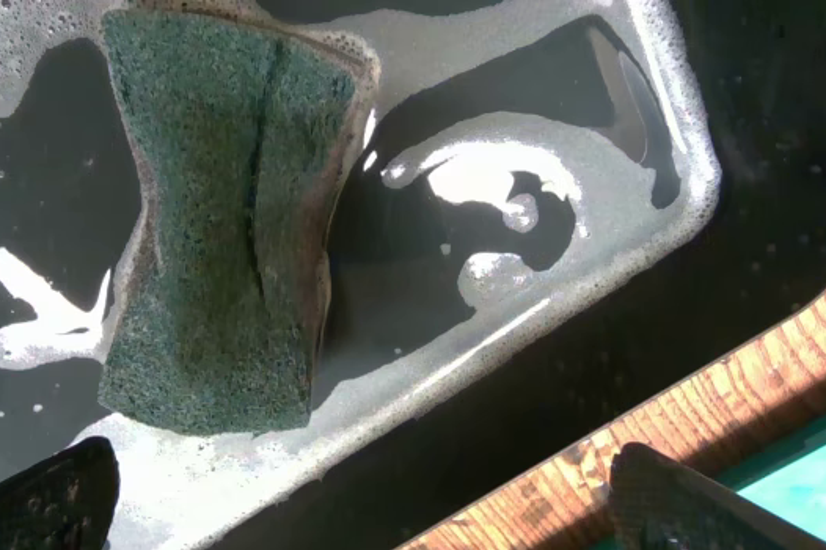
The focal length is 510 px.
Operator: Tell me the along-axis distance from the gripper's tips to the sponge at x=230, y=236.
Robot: 1.2 in
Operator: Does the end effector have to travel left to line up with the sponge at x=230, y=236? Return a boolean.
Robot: true
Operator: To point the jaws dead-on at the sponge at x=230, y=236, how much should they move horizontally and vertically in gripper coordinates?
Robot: 1.1 in left; 1.3 in up
